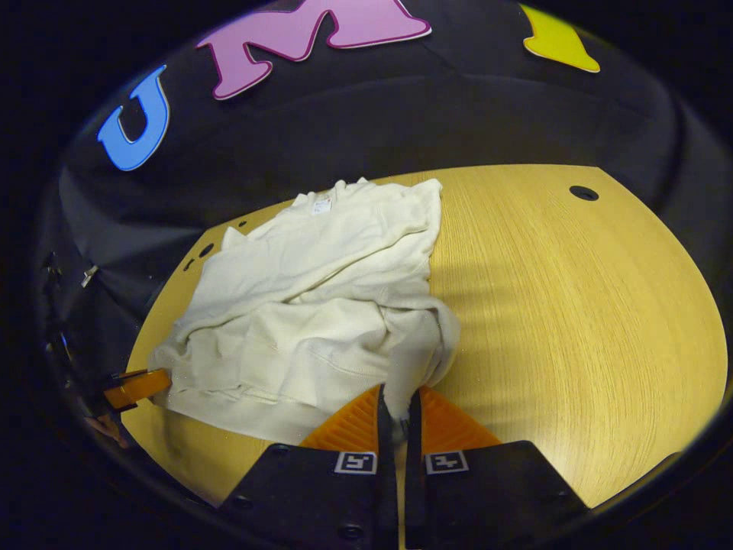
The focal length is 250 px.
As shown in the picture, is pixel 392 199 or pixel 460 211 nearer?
pixel 460 211

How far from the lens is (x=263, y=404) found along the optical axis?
190 mm

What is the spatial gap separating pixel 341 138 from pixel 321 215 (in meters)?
0.172

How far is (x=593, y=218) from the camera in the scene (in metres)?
0.240

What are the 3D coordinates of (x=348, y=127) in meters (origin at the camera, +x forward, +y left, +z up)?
(0.366, 0.039, 0.301)

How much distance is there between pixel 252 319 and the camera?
254mm

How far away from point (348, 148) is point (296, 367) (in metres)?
0.427

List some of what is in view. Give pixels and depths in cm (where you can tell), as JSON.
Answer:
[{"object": "sweatshirt", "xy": [304, 336], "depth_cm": 23.5}, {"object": "hem", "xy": [403, 374]}]

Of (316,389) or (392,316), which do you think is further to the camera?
(392,316)

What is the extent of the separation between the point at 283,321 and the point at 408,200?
0.915 feet

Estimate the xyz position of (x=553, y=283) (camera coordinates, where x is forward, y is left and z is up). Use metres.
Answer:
(0.210, -0.202, -0.009)

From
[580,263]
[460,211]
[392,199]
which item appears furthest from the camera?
[392,199]

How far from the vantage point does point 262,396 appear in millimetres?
198

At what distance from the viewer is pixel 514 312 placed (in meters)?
0.208

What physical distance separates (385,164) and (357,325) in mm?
385

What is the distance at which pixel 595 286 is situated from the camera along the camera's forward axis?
18.2 cm

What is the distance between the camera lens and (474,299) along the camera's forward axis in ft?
0.775

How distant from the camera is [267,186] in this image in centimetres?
50.4
